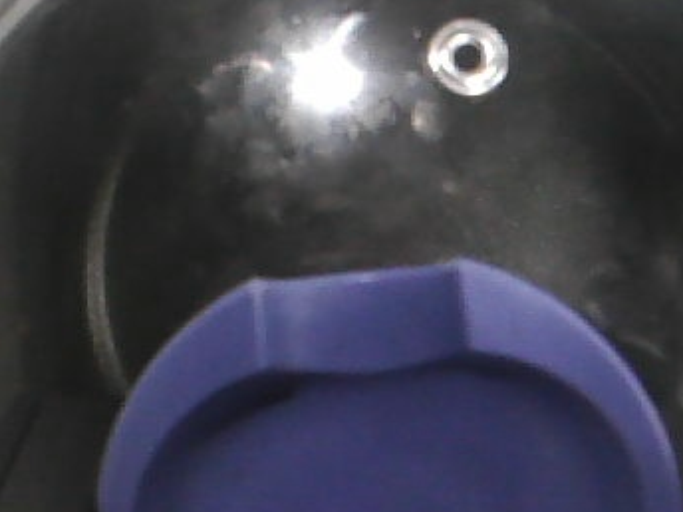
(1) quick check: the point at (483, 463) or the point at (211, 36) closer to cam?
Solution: The point at (483, 463)
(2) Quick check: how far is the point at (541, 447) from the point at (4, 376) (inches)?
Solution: About 5.4 inches
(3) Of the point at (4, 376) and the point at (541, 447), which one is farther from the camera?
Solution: The point at (4, 376)
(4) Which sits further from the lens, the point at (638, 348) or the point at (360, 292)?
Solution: The point at (638, 348)
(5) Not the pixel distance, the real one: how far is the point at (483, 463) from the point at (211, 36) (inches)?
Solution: About 5.7 inches
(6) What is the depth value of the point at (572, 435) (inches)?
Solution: About 3.4 inches
